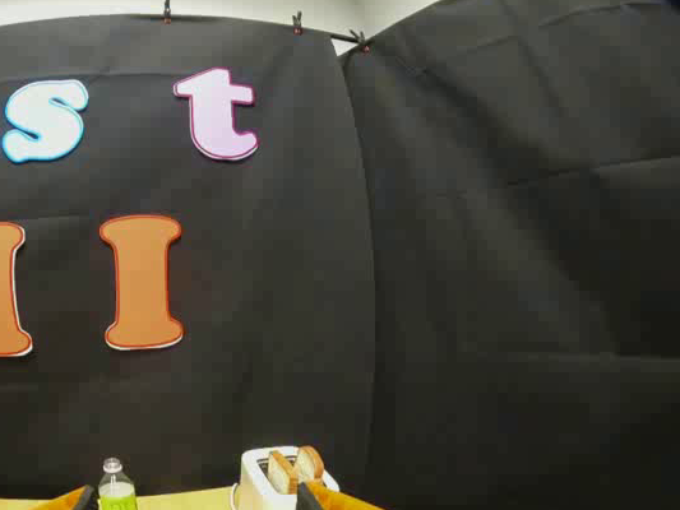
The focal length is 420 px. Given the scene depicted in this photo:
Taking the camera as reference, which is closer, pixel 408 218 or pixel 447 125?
pixel 447 125

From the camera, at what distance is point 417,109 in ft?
3.19

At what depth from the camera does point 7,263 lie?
62.1cm

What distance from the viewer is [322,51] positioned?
1.09m

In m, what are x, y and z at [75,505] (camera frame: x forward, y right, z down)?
(0.090, -0.081, 0.096)

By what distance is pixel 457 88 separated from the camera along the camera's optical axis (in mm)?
881

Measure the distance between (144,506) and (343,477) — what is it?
0.57 m

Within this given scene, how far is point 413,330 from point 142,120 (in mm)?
833

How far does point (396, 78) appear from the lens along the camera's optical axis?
1.02m

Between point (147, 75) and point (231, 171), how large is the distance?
13.73 inches

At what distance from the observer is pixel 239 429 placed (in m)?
0.85

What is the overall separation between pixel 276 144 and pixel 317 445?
2.841ft

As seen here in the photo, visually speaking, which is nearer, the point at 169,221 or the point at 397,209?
the point at 169,221

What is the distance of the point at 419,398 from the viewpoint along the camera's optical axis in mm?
913

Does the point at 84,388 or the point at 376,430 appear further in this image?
the point at 376,430

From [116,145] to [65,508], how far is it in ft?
2.87

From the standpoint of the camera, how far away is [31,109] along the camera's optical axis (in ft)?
2.21

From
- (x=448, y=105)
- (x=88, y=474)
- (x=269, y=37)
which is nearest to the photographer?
(x=88, y=474)

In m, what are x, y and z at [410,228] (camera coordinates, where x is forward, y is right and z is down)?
(0.991, 0.175, -0.074)

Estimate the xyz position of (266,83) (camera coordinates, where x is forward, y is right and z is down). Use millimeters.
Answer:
(979, -153, -513)

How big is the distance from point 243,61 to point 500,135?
2.168ft

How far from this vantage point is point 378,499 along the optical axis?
925mm

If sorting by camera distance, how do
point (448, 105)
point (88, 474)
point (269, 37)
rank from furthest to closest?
point (269, 37) > point (448, 105) > point (88, 474)
